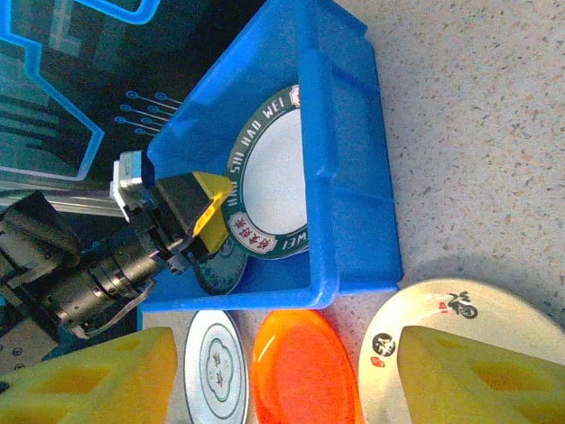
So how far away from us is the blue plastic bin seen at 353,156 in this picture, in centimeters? 24.4 cm
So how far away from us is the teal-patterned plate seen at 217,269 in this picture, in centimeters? 48.4 cm
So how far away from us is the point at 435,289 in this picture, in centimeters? 23.3 cm
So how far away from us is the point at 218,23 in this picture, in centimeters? 44.1 cm
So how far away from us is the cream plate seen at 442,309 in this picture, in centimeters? 23.6 cm
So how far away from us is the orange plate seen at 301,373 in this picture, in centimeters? 33.9 cm
